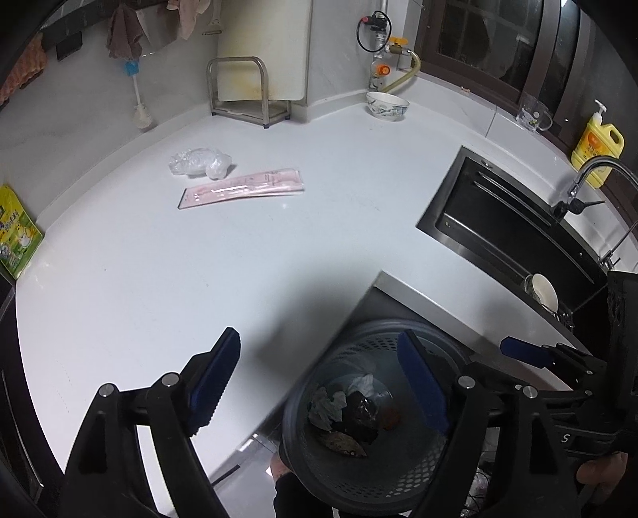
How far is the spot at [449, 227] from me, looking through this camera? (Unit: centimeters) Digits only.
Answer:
61.6
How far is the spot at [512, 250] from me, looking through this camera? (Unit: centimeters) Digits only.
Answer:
54.3
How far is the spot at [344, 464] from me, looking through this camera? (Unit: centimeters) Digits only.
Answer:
34.6
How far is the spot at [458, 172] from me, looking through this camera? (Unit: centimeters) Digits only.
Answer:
42.7
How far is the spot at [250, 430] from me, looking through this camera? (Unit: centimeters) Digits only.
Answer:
16.6
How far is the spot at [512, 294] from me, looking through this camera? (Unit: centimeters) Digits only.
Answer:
26.2
